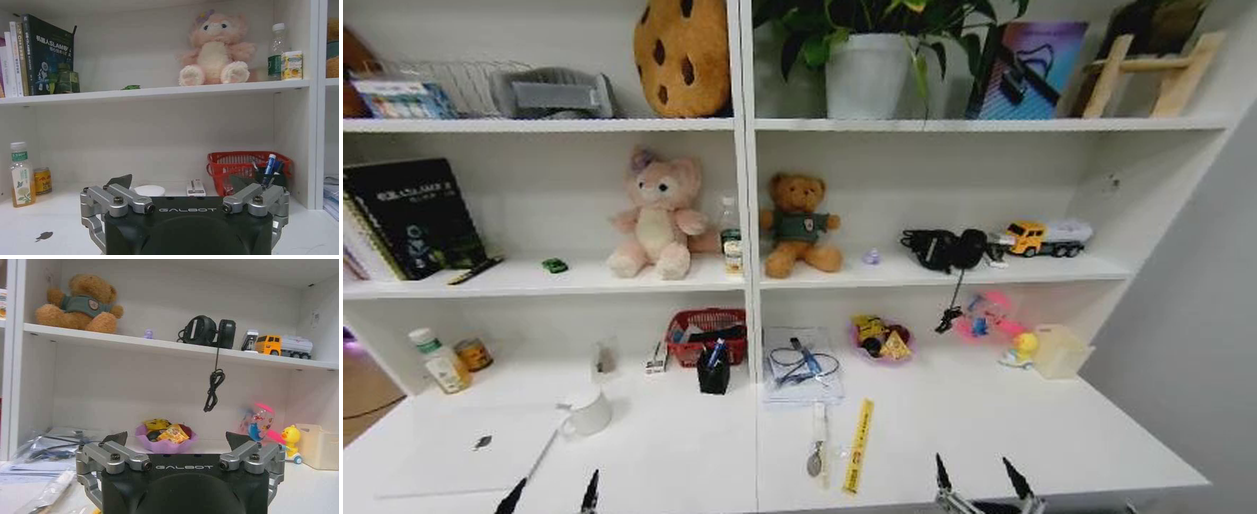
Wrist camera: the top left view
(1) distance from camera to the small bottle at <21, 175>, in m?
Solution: Depth: 0.657 m.
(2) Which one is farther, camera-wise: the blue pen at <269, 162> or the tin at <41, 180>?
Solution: Probably the tin.
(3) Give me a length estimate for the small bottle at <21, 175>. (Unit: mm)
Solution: It's 203 mm long.
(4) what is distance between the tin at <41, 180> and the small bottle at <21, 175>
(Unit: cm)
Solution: About 9.3 cm, straight-line.
